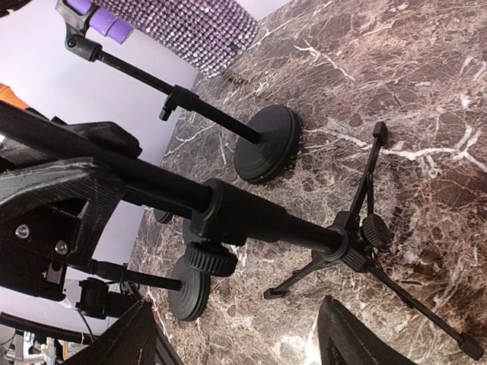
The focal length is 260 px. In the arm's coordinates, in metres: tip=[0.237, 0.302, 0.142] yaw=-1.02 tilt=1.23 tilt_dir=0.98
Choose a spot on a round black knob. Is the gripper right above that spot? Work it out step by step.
Round black knob: pixel (208, 258)
Where the gripper would land: (371, 312)
Error right in the picture ~ 0.000 m
Error up in the picture ~ 0.021 m
Picture right, in the arm's axes = (cos(yaw), sin(yaw)) = (cos(-1.02), sin(-1.02)) = (0.523, -0.852)
Picture up, in the arm's axes = (-sin(yaw), cos(yaw)) = (0.852, 0.523)
Move = error right * picture right + error up * picture up = 0.000 * (0.523, -0.852) + 0.021 * (0.852, 0.523) = (0.018, 0.011) m
Goal = tip + move = (0.237, 0.302) + (0.018, 0.011) = (0.255, 0.313) m
Distance to move = sqrt(0.018**2 + 0.011**2) = 0.021 m
Lined up (within 0.02 m)? 0.021 >= 0.02, so no
